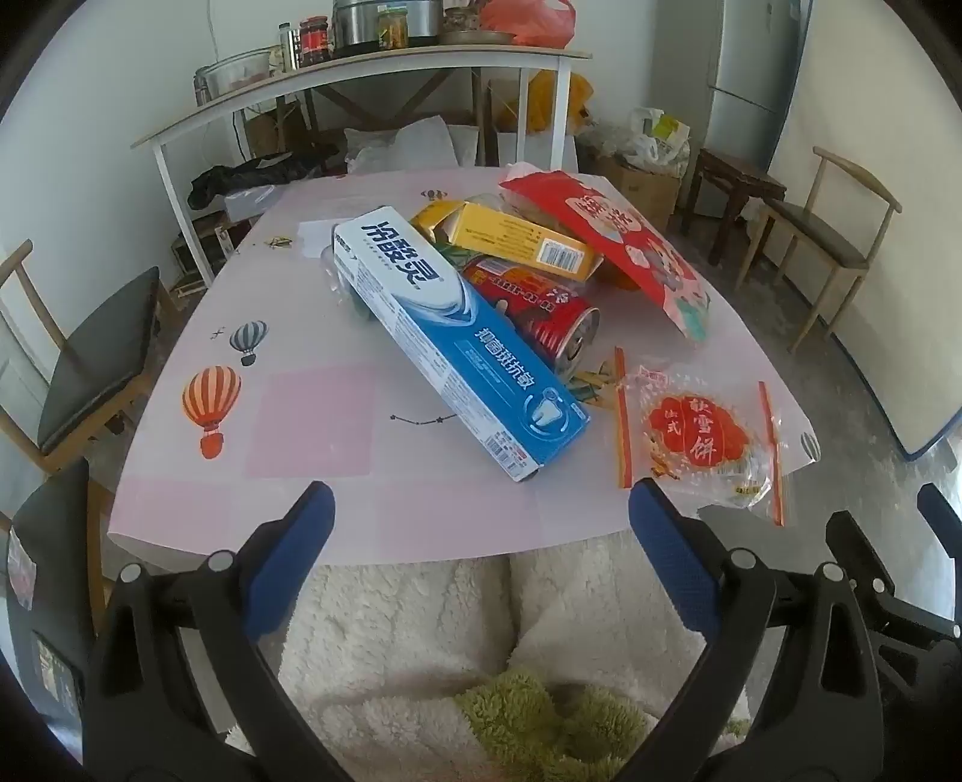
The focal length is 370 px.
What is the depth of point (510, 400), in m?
0.196
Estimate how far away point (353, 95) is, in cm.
138.5
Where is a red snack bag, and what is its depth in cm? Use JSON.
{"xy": [632, 247], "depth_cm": 27.4}
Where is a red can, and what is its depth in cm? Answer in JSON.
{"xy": [542, 307], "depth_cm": 22.3}
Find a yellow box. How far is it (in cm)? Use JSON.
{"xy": [517, 238], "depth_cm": 24.1}
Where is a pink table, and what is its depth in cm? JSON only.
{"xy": [313, 421], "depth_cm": 24.4}
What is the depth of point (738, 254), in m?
1.369
